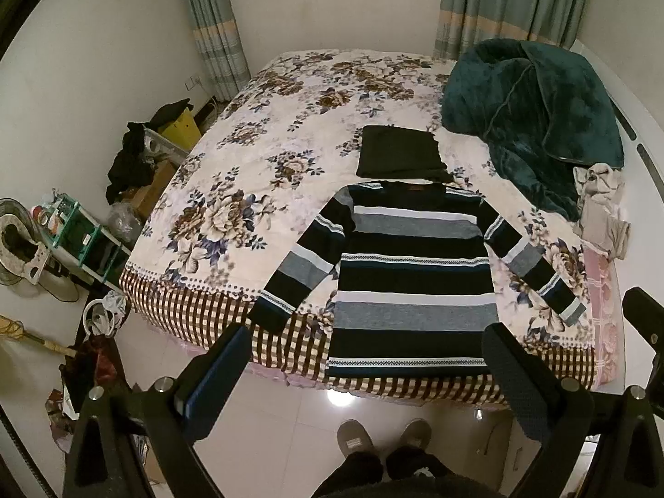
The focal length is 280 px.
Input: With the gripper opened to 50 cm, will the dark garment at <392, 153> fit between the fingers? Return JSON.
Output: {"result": true}
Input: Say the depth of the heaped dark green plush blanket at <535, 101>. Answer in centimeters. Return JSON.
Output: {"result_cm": 86.1}
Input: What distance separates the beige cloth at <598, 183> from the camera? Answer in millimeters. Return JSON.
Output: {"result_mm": 751}
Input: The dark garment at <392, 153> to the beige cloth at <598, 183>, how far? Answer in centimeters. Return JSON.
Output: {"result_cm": 78.9}
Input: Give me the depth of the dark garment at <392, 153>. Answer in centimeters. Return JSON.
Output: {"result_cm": 94.9}
